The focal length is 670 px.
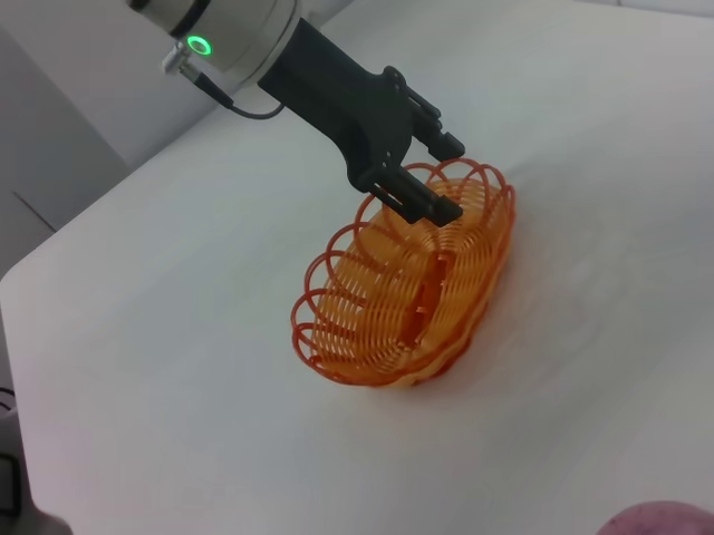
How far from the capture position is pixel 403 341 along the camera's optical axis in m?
0.389

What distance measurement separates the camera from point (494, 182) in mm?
473

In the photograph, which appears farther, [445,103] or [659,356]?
[445,103]

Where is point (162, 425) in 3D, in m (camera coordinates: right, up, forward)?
(-0.138, -0.106, 0.463)

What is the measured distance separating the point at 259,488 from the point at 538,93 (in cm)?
35.2

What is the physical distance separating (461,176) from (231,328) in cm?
20.3

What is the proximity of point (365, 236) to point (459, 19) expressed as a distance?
13.18 inches

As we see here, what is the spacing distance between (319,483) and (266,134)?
43.0cm

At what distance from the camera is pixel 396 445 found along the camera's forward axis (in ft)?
1.184

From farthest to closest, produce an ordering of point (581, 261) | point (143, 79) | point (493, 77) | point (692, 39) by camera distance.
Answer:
1. point (143, 79)
2. point (493, 77)
3. point (692, 39)
4. point (581, 261)

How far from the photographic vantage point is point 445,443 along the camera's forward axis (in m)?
0.347

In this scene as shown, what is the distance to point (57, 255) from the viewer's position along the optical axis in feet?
2.429

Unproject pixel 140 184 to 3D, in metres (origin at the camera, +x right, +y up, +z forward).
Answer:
(-0.254, 0.096, 0.769)

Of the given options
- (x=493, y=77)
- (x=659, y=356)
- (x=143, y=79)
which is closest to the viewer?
(x=659, y=356)

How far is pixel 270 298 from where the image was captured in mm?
504

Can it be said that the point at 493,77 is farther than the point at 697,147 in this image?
Yes

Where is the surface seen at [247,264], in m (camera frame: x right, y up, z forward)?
(-0.096, 0.004, 0.550)

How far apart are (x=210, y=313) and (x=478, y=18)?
1.254 ft

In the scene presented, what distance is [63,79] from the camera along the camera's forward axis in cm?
70.5

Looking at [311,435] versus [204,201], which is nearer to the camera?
[311,435]

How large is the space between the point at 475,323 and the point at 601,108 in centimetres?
19.5

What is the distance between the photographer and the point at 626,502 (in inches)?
11.30

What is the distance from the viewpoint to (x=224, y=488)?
397mm
